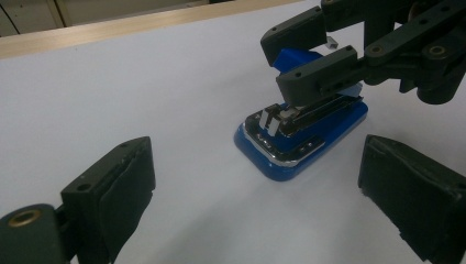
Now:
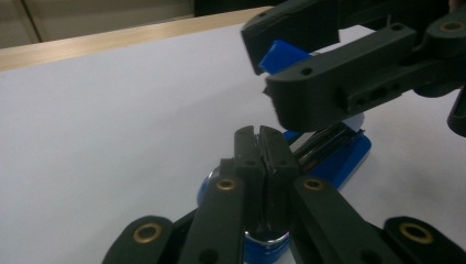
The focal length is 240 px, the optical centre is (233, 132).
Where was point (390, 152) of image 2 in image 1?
[384, 117]
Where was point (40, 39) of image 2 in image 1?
[63, 21]
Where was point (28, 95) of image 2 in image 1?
[97, 63]
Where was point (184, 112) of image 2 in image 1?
[218, 80]
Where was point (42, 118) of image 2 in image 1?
[112, 80]
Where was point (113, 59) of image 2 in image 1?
[157, 38]
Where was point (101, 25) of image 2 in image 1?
[119, 9]
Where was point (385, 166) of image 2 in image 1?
[378, 126]
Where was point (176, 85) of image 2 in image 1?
[210, 59]
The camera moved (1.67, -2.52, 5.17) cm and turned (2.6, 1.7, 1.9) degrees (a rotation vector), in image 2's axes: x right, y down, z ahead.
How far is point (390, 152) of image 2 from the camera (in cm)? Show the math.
Same point in image 1: (384, 117)
Lens distortion: small
Corrected for the turn = (384, 117) rotated by (-2.6, -1.7, -1.9) degrees = (374, 123)
Parallax in y = 123 - 152 = -29 px
Pixels from centre = 123 - 132 = -9 px
Depth = (focal length * move down - pixels from centre * move ahead) / parallax = (240 * (-2.52) - (-9) * 5.17) / (-29) = (-604.8 - (-46.53)) / (-29) = -558.27 / (-29) = 19.3 cm
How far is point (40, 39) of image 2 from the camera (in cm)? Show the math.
Same point in image 1: (63, 21)
Lens distortion: small
Corrected for the turn = (63, 21) rotated by (-2.6, -1.7, -1.9) degrees = (52, 37)
Parallax in x = 52 - 40 = 12 px
Pixels from centre = 52 - 233 = -181 px
Depth = (focal length * move right - pixels from centre * move ahead) / parallax = (240 * 1.67 - (-181) * 5.17) / 12 = (400.8 - (-935.77)) / 12 = 1336.57 / 12 = 111.4 cm
